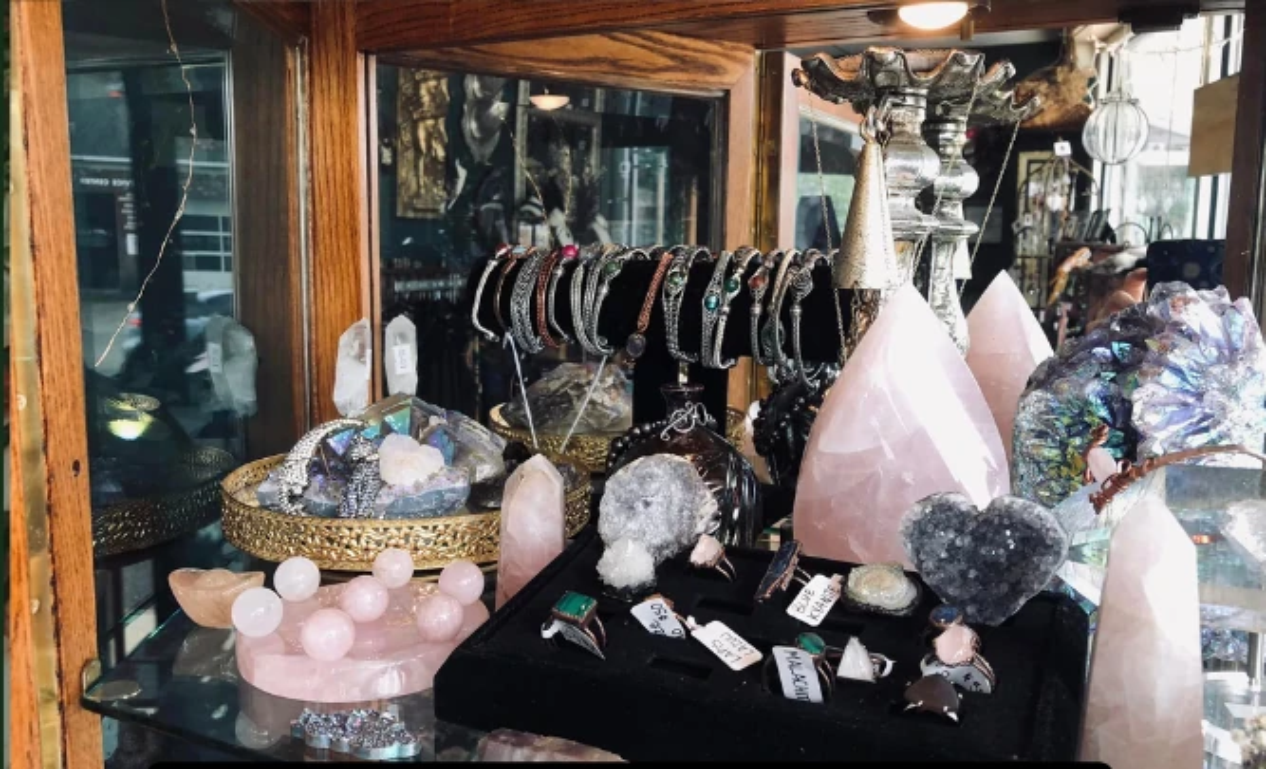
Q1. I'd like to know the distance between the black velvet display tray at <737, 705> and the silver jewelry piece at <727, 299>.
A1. approx. 14.2 inches

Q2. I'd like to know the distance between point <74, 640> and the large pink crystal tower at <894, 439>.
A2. approx. 17.0 inches

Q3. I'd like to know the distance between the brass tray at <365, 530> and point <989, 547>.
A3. approx. 14.2 inches

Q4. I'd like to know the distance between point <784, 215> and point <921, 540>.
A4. approx. 21.4 inches

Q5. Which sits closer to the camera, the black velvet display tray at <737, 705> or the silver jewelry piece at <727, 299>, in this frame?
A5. the black velvet display tray

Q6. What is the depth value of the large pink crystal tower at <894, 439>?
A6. approx. 31.4 inches

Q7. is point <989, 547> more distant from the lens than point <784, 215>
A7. nope

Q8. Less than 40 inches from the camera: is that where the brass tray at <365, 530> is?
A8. yep

